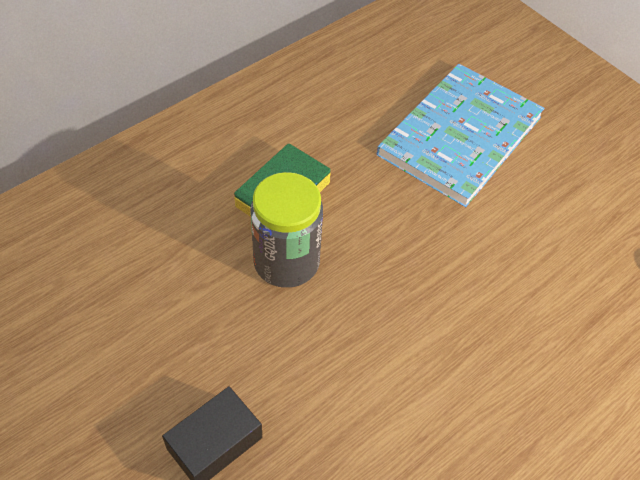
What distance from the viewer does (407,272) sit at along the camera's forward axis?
90.2 centimetres

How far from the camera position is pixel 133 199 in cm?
94.7

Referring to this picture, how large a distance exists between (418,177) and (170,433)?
1.455ft

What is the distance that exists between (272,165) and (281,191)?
0.490 feet

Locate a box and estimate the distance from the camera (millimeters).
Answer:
[213,436], 742 millimeters

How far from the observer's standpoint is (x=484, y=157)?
984mm

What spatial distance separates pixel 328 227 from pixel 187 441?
0.314 m

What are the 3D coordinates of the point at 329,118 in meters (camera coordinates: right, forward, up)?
(0.013, 1.036, 0.161)

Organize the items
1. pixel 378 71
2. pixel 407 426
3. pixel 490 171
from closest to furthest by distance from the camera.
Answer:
pixel 407 426 → pixel 490 171 → pixel 378 71

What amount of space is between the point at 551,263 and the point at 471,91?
27.2 cm

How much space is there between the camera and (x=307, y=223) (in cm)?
79.4

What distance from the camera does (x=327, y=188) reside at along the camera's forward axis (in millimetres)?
968

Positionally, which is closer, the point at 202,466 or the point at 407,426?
the point at 202,466

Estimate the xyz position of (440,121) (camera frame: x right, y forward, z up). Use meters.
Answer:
(0.157, 1.016, 0.154)

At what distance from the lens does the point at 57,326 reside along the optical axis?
2.774ft

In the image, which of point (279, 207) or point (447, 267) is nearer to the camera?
point (279, 207)

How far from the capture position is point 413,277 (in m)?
0.898

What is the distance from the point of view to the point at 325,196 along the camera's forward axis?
961 millimetres
